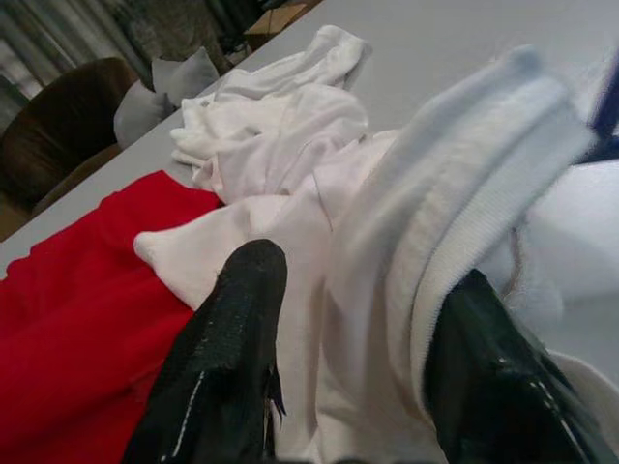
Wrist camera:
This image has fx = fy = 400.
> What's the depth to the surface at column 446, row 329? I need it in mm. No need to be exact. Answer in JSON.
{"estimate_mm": 66}
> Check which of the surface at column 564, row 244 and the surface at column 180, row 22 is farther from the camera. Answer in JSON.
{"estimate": "surface at column 180, row 22"}
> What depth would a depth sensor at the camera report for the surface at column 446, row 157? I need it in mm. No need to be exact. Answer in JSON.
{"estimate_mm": 75}
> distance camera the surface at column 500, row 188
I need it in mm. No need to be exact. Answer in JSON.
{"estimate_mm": 70}
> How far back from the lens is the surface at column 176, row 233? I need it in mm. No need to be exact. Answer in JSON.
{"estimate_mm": 194}
